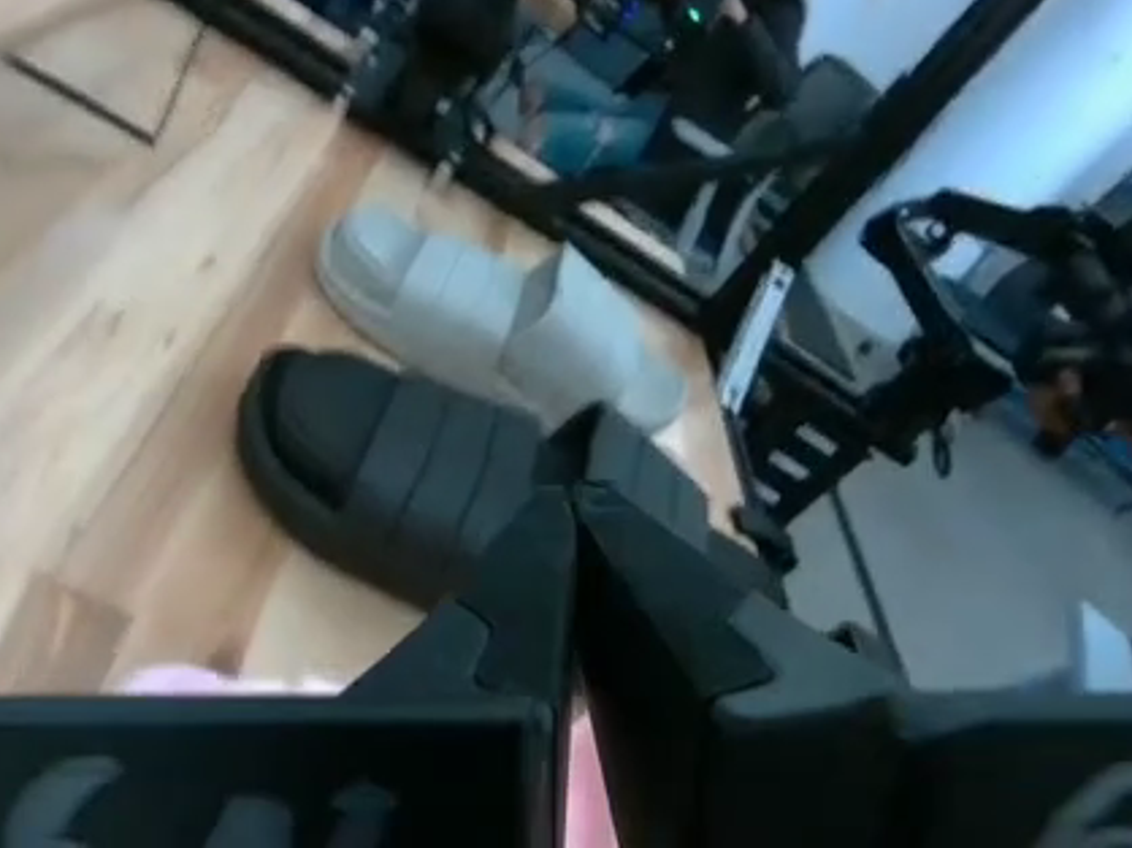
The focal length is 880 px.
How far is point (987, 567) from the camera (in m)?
3.316
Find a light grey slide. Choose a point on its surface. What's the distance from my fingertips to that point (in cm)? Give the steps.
Where the fingertips would meet: at (566, 523), depth ~ 11.0 cm
Light grey slide: at (521, 334), depth ~ 53.3 cm
Forward = object depth - fingertip depth = 53.3 - 11.0 = 42.3 cm
Right of the fingertips ~ 1.2 cm
Down from the fingertips ~ -4.0 cm
Distance = sqrt(forward**2 + right**2 + down**2) = sqrt(42.3**2 + 1.2**2 + (-4.0)**2) = 42.5 cm
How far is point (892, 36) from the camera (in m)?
3.654
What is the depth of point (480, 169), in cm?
81.8
